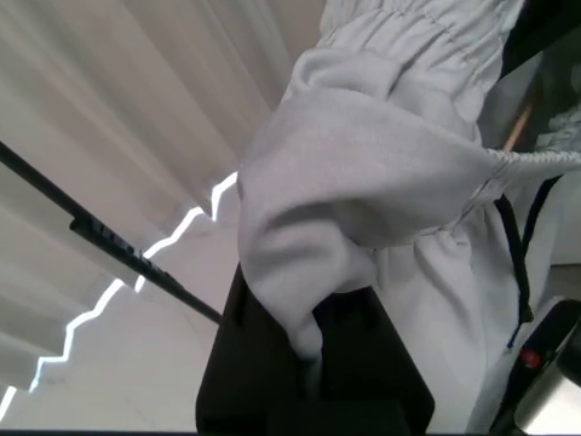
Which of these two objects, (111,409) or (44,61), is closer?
(44,61)

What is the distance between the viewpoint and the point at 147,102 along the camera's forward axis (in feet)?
3.983

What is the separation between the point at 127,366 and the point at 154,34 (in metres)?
1.069

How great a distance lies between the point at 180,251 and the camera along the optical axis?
1.488 metres

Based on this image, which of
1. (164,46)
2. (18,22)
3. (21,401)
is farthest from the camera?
(21,401)

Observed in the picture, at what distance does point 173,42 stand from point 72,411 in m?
1.255

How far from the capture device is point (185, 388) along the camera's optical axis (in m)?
1.173

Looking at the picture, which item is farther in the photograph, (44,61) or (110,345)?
(110,345)

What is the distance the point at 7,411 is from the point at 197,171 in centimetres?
113.6

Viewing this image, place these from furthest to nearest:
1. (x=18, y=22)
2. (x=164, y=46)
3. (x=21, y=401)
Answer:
1. (x=21, y=401)
2. (x=164, y=46)
3. (x=18, y=22)

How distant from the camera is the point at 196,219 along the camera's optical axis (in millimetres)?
1533

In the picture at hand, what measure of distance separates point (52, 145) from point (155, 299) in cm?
63.5

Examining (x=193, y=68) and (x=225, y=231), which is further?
(x=225, y=231)

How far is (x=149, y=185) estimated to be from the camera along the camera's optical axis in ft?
4.506

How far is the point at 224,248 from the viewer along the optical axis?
1427 millimetres

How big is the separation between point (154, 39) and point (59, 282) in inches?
34.70

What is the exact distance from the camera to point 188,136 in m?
1.372

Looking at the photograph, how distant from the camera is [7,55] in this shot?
36.21 inches

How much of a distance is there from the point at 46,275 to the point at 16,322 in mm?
199

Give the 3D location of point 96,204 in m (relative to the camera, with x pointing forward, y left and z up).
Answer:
(1.277, 0.657, 0.047)

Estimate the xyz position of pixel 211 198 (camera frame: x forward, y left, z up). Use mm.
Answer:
(1535, 314, 78)

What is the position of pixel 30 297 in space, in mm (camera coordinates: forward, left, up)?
(1271, 893, -274)

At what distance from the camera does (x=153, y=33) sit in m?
1.116
